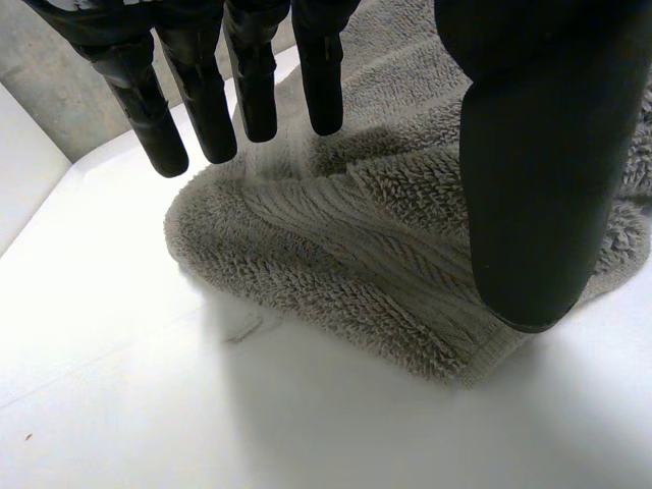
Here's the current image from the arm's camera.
**Depth to point (119,379), please. Reply in plain English.**
Depth: 17.0 centimeters.

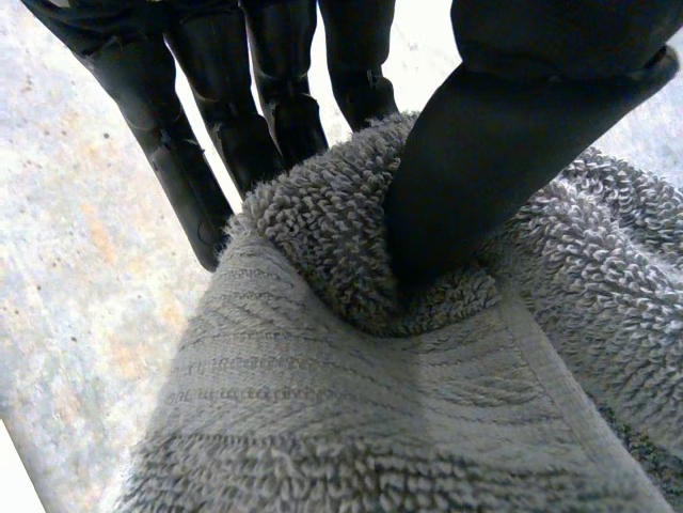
**Depth to point (409,35), please. Reply in plain English.**
Depth: 74.6 centimeters.

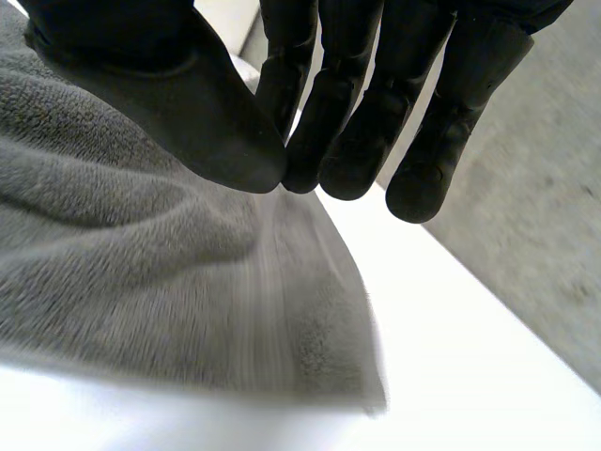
**Depth to point (524,204), please. Reply in plain English.**
Depth: 47.4 centimeters.

